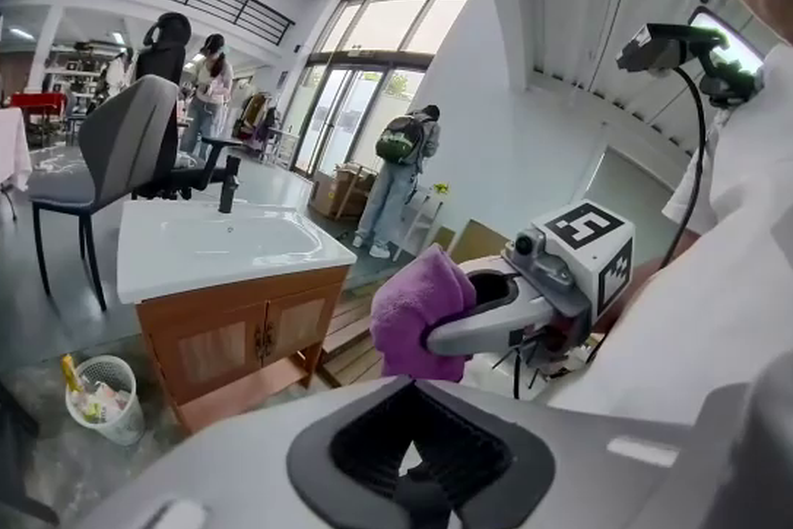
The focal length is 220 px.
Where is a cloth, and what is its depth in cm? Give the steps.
Pixel: (416, 313)
Opposite edges: (371, 307), (467, 315)
Size in pixels = √((467 − 371)² + (315 − 307)²) = 96 px
Physical size ≈ 7.6 cm
Distance = focal length × physical size / size in pixels = 220 × 7.6 / 96 = 17.4 cm
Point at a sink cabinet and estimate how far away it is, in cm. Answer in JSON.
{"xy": [241, 341], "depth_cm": 49.9}
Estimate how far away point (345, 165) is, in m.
2.773
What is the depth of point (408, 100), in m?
3.159
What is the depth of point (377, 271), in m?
1.947
